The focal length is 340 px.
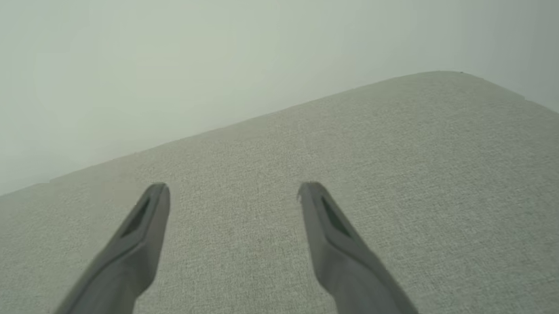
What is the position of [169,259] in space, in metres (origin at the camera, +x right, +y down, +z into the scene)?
(-0.096, 0.090, 0.280)

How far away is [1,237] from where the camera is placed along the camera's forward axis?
37.3 cm

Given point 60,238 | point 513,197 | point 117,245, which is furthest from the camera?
point 60,238

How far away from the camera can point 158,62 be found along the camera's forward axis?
611 millimetres

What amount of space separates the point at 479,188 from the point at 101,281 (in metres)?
0.297

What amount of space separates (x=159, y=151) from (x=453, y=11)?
567 millimetres

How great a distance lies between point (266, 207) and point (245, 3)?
42.2 cm

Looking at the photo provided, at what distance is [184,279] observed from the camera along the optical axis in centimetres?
26.0

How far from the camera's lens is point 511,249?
9.49 inches

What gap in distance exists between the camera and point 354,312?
0.238 ft

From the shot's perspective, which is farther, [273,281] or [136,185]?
[136,185]

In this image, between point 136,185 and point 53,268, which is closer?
point 53,268

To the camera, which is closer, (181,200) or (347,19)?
(181,200)

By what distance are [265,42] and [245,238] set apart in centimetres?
44.0

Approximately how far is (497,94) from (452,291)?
276 millimetres

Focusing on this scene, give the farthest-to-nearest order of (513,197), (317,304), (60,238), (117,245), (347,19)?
(347,19), (60,238), (513,197), (317,304), (117,245)

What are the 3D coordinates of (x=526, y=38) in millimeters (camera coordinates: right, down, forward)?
(454, -219, 693)

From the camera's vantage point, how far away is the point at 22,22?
535 mm

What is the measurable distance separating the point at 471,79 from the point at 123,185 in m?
0.461

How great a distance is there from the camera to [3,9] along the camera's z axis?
52.0 centimetres

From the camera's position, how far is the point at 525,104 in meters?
0.383

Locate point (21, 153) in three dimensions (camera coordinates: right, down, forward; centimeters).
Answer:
(-56.5, -0.8, 64.9)

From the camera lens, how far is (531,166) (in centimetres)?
30.0
